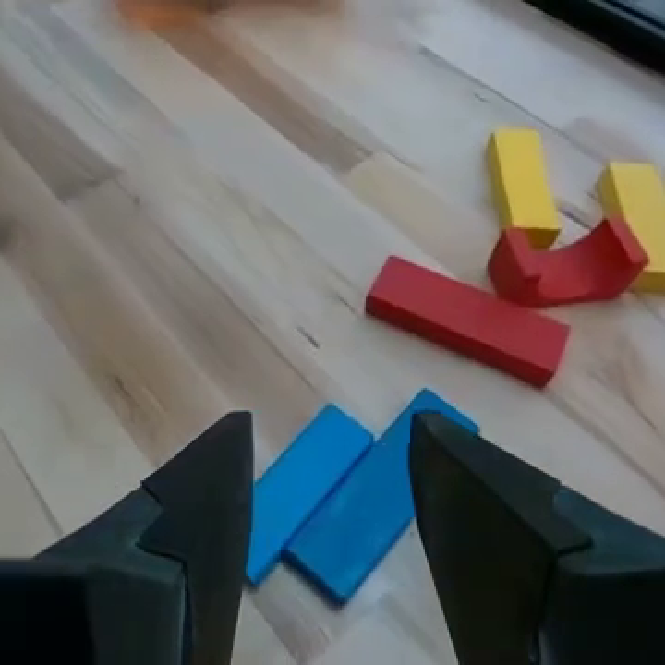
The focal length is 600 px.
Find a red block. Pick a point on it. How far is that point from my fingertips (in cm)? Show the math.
Where the fingertips would meet: pixel (330, 437), depth ≈ 10.9 cm
Red block: pixel (466, 320), depth ≈ 27.5 cm
Ahead = object depth - fingertip depth = 27.5 - 10.9 = 16.6 cm
Right of the fingertips ≈ 7.8 cm
Down from the fingertips ≈ -2.5 cm
Total distance = sqrt(ahead^2 + right^2 + down^2) = sqrt(16.6^2 + 7.8^2 + (-2.5)^2) = 18.5 cm
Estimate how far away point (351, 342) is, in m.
0.287
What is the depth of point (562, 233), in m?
0.320
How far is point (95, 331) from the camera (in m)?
0.293
